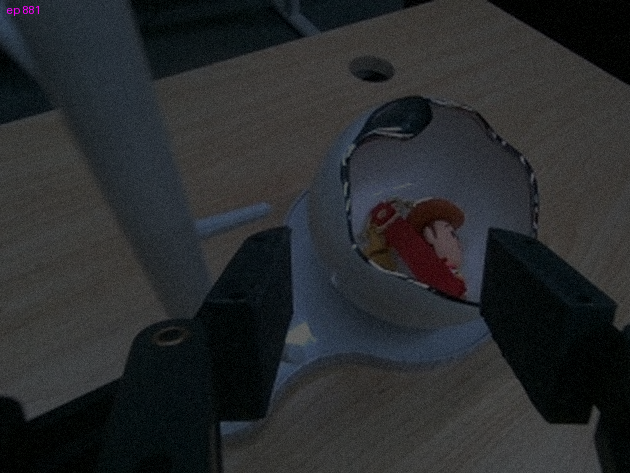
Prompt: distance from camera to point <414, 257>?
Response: About 9.4 inches.

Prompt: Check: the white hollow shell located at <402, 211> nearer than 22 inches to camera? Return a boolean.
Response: true

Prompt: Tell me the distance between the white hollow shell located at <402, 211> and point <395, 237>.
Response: The distance is about 1.3 inches.

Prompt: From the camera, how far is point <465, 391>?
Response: Close to 10.0 inches.

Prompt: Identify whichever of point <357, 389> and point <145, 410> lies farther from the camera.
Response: It's point <357, 389>.

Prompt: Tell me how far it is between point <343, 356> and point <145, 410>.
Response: It's about 8.3 inches.

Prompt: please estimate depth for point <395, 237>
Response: Looks like 10.2 inches.

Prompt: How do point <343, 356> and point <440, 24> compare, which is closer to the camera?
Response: The closer one is point <343, 356>.

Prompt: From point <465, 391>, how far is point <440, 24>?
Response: About 17.8 inches, straight-line.

